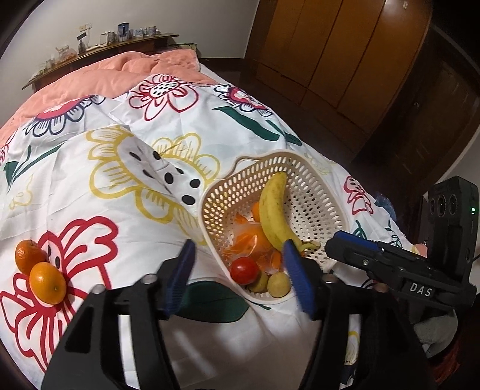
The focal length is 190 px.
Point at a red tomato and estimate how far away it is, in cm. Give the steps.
Pixel: (244, 270)
Edge pixels: (231, 277), (257, 264)
Span in the image = √((257 - 231)² + (277 - 264)²) = 29 px
Physical span ≈ 3.0 cm
Distance = focal length × physical span / span in the image = 190 × 3.0 / 29 = 19.7 cm
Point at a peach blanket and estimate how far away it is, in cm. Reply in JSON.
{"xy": [105, 78], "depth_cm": 42.2}
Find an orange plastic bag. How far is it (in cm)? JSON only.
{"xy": [252, 243], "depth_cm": 21.2}
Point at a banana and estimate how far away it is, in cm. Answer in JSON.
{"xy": [271, 210], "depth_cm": 21.5}
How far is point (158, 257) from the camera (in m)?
0.13
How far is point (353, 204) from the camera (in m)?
0.30
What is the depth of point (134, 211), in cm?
14.8
